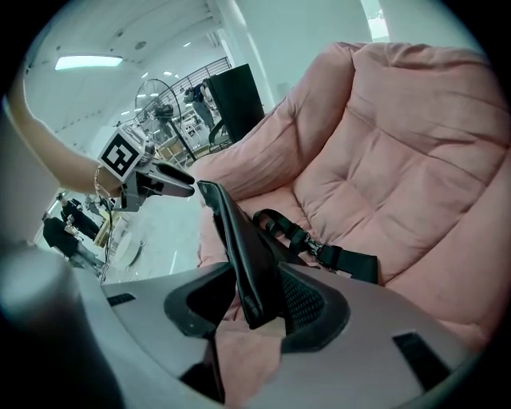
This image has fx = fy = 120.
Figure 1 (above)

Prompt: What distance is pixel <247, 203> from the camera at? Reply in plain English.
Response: 42.2 cm.

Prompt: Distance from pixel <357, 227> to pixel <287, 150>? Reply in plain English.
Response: Just about 28.2 cm.

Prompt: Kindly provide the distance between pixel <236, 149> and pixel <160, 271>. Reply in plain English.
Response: It's about 151.0 cm.

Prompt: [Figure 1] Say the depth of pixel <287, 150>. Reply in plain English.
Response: 34.7 cm.

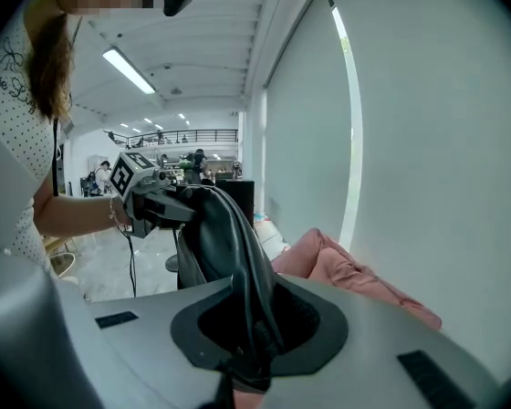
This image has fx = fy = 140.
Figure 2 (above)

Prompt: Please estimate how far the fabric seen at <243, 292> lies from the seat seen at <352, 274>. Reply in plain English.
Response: approx 49.8 cm

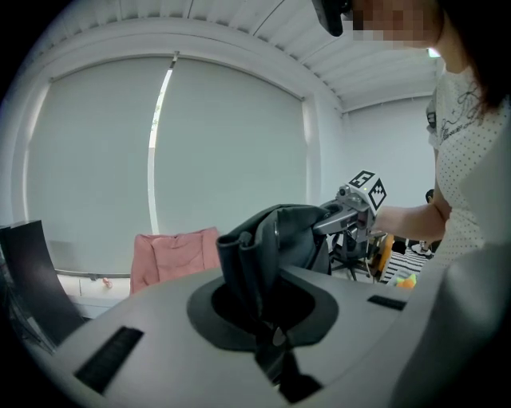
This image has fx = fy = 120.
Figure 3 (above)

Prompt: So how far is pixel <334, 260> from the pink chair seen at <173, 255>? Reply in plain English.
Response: About 212.8 cm.

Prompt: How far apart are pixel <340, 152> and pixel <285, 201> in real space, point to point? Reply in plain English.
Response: roughly 141.4 cm

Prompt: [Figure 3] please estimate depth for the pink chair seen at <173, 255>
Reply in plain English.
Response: Close to 73.3 cm.

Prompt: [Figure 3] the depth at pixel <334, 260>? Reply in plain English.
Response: Looks like 162.6 cm.

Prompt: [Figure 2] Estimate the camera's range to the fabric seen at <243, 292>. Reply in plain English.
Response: 8.2 cm or so.

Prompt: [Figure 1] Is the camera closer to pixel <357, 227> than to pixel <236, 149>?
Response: yes

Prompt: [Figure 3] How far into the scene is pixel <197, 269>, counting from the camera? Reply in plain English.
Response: Looks like 78.2 cm.

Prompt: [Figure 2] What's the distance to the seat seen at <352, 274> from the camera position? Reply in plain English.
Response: The seat seen at <352, 274> sits about 38.6 cm away.

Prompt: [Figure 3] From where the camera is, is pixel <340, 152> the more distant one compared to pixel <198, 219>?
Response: yes

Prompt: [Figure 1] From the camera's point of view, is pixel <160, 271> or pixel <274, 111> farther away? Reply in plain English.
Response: The farther one is pixel <160, 271>.

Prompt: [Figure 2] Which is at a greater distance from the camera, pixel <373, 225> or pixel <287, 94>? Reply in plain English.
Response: Probably pixel <287, 94>.

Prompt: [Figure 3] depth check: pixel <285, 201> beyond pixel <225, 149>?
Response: yes

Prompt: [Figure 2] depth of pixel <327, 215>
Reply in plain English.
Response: Maybe 70.6 cm.

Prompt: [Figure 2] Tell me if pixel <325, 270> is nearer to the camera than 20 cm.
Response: no

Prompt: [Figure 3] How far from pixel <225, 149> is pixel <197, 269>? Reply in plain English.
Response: roughly 102.6 cm

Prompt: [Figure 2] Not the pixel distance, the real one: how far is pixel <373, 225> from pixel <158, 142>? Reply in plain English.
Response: I get 587.1 cm.

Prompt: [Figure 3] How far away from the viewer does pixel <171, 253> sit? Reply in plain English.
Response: It's roughly 73.0 cm from the lens.

